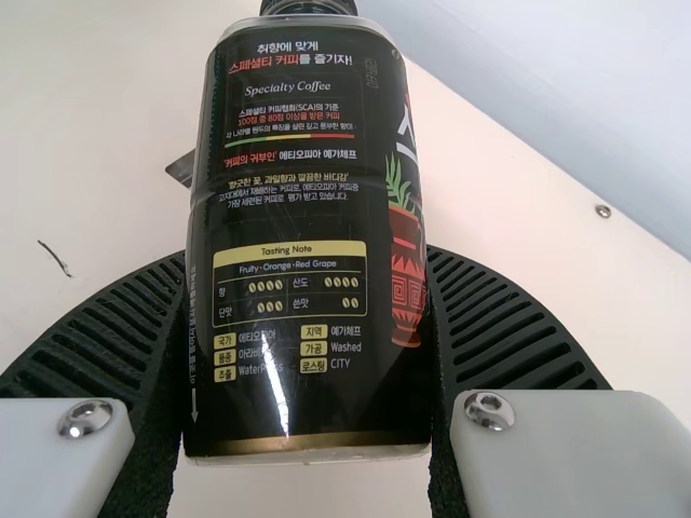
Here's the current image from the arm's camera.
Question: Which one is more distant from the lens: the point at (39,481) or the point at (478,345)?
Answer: Probably the point at (478,345).

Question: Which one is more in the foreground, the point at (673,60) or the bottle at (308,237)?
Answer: The bottle at (308,237).

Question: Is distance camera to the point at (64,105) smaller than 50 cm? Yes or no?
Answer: Yes

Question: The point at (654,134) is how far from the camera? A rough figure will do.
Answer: Around 36 cm.

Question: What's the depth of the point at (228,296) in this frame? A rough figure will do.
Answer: I'd estimate 9 cm.

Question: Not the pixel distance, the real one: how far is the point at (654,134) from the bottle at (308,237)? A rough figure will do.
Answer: The distance is about 40 cm.

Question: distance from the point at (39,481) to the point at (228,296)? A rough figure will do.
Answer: Roughly 4 cm in a straight line.

